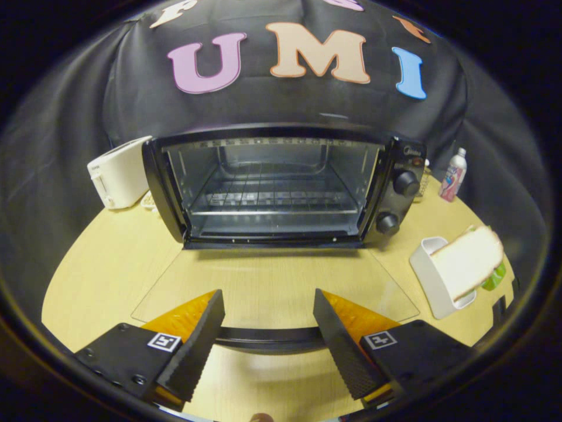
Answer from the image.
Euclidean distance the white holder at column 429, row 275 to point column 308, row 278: 16.3 centimeters.
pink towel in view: False.
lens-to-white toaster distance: 28.9 centimeters.
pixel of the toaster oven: column 281, row 184
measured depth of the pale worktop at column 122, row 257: 21.9 centimeters.
